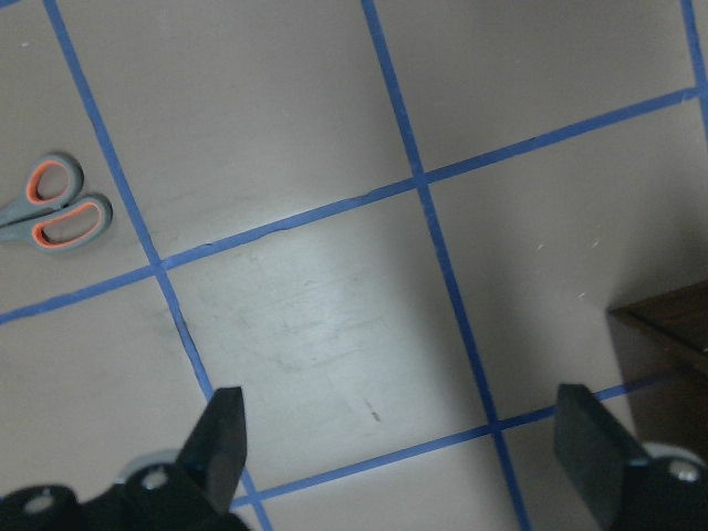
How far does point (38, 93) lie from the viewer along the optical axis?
0.444 metres

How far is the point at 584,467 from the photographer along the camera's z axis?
4.63 inches

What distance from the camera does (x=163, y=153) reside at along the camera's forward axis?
44.5 centimetres

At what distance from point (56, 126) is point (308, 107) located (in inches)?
8.75

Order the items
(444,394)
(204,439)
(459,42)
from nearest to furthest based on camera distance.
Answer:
(204,439), (459,42), (444,394)

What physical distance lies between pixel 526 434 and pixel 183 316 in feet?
1.070

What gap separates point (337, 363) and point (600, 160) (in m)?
0.285

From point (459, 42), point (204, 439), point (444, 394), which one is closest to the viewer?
point (204, 439)

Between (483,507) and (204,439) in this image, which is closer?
(204,439)

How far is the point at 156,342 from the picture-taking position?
46.4 cm

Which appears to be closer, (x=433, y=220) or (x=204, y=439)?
(x=204, y=439)

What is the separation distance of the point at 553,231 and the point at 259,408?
30.4cm

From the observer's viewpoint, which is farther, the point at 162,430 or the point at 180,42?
the point at 162,430

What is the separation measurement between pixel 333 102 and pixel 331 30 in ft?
0.191

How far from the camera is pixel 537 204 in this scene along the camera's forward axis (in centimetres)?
43.7

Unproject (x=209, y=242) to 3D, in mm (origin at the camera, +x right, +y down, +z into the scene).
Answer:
(-131, -19, 451)

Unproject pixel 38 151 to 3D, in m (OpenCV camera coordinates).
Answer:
(-0.284, -0.100, 0.451)

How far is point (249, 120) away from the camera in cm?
43.8

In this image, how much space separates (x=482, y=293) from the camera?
447 mm

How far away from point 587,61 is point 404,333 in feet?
0.902

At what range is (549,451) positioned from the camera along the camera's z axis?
1.521 feet

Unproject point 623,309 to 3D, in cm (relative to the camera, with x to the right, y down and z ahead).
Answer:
(22.9, 3.9, 44.4)

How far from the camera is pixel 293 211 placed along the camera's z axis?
0.444 metres
